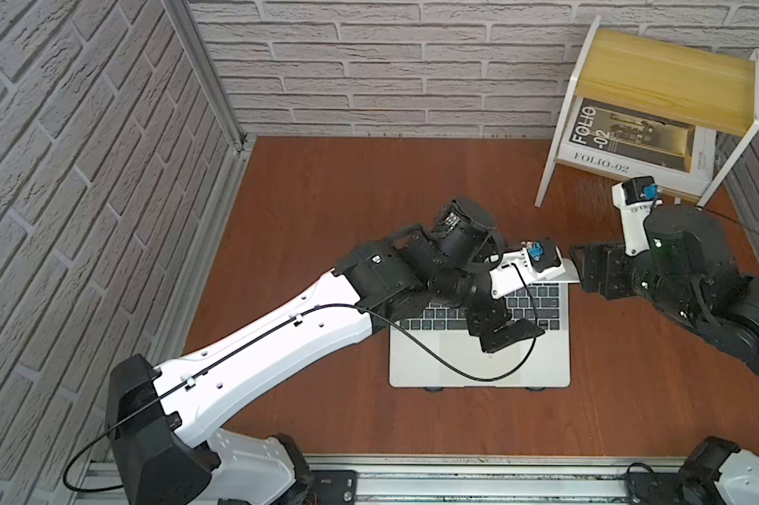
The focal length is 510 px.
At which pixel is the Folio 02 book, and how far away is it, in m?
(606, 135), 0.962 m
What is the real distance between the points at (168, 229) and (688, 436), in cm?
100.1
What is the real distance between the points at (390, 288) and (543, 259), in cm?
18.6
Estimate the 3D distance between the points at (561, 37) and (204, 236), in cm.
87.4
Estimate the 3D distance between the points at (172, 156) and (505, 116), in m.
0.718
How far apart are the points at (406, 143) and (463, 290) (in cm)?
69.5
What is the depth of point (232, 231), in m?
1.062
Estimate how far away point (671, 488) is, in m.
0.758
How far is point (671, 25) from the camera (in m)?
1.032
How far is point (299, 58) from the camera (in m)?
1.095
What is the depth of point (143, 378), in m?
0.415
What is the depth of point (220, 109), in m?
1.162
